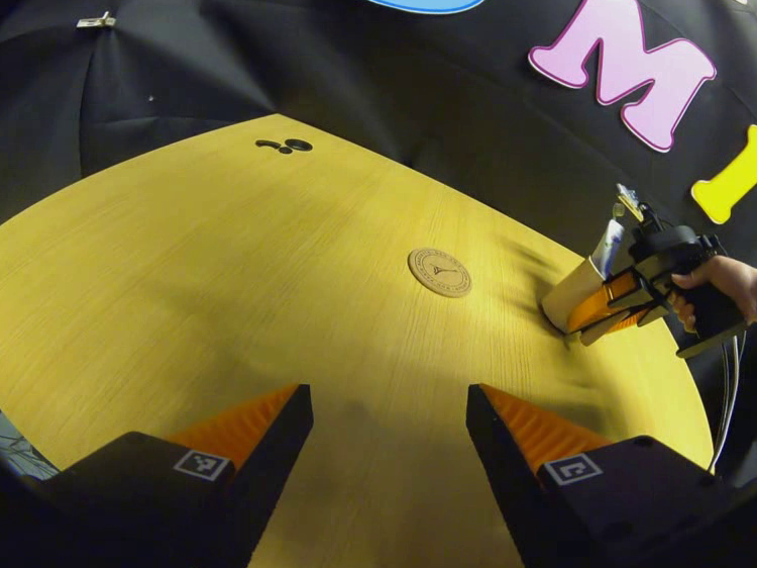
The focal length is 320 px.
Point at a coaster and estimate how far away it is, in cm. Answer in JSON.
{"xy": [439, 272], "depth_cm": 40.1}
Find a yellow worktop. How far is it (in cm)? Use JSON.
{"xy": [204, 282], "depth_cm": 23.8}
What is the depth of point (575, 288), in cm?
38.1
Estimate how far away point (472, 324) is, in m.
0.342
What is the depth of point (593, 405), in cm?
29.2
